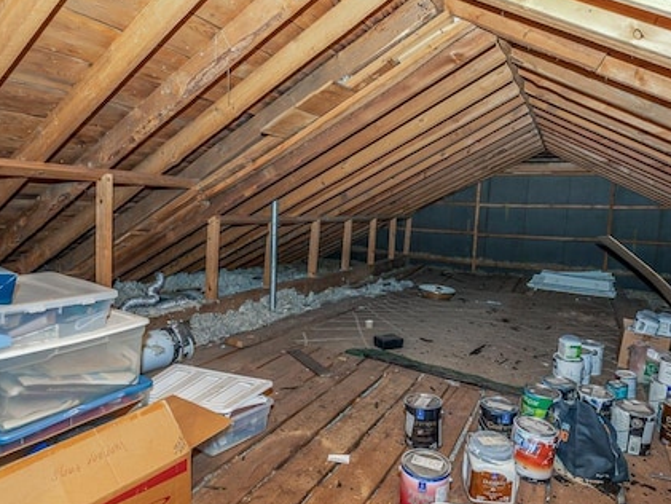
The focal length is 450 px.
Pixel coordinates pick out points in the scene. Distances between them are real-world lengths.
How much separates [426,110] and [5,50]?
279cm

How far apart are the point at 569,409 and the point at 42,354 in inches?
84.6

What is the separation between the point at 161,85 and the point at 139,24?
515 mm

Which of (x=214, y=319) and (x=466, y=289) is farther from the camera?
(x=466, y=289)

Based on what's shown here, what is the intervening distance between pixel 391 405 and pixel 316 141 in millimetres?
1953

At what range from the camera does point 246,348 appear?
11.2ft

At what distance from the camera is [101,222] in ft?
9.37

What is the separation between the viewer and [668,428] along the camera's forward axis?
210 cm

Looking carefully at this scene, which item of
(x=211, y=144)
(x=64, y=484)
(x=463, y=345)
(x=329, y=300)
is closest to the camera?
(x=64, y=484)

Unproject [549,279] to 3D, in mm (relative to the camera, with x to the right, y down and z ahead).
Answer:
(3134, 411, 6488)

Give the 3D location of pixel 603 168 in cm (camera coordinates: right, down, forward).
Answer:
(363, -113, 598)

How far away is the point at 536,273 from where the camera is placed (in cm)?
752

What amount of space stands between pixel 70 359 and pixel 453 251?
732cm

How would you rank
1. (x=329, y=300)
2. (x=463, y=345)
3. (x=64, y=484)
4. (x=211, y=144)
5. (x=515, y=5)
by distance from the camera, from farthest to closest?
(x=329, y=300) → (x=463, y=345) → (x=211, y=144) → (x=515, y=5) → (x=64, y=484)

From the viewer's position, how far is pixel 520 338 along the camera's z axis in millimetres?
4039

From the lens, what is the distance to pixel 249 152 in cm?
302

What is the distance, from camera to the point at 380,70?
266 cm

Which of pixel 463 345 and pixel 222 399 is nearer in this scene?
pixel 222 399

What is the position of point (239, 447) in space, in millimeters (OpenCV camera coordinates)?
(-428, 884, 2053)

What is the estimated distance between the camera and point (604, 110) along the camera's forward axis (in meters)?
2.96

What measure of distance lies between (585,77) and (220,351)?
2.99 meters

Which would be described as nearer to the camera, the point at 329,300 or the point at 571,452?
the point at 571,452

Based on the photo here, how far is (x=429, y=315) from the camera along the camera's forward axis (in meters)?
4.84
